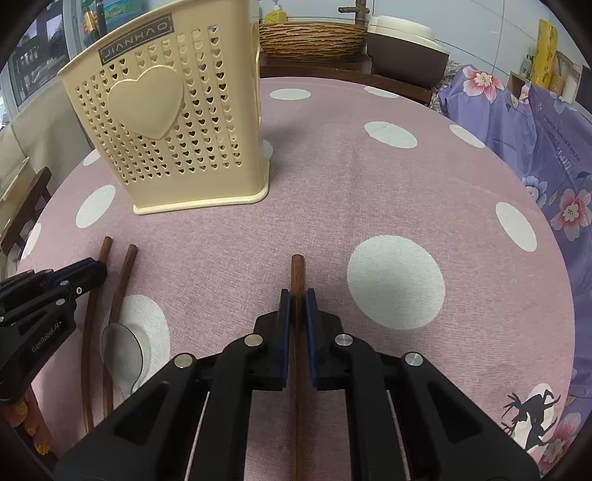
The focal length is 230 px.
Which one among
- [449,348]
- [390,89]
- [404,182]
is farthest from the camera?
[390,89]

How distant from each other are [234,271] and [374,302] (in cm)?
9.0

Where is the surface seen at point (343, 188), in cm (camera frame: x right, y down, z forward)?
(4.0, -4.2, 18.7)

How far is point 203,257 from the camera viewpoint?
0.149 metres

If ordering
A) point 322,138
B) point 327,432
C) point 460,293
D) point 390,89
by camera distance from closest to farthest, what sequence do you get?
point 327,432 < point 460,293 < point 322,138 < point 390,89

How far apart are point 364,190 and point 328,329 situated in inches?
5.24

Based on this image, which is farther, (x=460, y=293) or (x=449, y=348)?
(x=460, y=293)

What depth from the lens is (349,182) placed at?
0.191 metres

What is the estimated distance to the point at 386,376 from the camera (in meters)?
0.065

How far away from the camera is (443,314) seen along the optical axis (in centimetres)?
12.0

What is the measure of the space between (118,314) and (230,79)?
16.9 centimetres

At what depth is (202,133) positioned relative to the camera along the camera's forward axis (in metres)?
0.125

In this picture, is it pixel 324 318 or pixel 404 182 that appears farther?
pixel 404 182

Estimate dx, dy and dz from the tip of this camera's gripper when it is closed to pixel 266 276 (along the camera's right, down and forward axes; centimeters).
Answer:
(-2.0, -1.3, 1.1)

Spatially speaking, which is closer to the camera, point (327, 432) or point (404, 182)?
point (327, 432)

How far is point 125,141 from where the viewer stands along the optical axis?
116 millimetres

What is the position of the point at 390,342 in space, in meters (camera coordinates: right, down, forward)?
(0.054, 0.060, 0.113)

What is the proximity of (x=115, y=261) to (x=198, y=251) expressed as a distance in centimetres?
8.3

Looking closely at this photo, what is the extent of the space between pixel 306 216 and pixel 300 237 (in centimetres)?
2.0

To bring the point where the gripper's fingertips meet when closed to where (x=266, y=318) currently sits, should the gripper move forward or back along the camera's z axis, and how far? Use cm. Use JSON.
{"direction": "back", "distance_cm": 3.1}

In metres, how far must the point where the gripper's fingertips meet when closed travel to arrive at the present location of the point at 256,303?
0.025

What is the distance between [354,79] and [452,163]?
43.8 centimetres

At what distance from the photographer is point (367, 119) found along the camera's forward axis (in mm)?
275

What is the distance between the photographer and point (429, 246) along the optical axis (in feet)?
0.495

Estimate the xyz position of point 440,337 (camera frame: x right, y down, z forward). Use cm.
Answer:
(9.0, 6.1, 11.1)

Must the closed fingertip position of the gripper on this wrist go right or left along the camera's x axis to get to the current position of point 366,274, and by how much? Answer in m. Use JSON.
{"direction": "right", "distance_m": 0.043}

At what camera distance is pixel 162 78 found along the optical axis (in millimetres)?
87
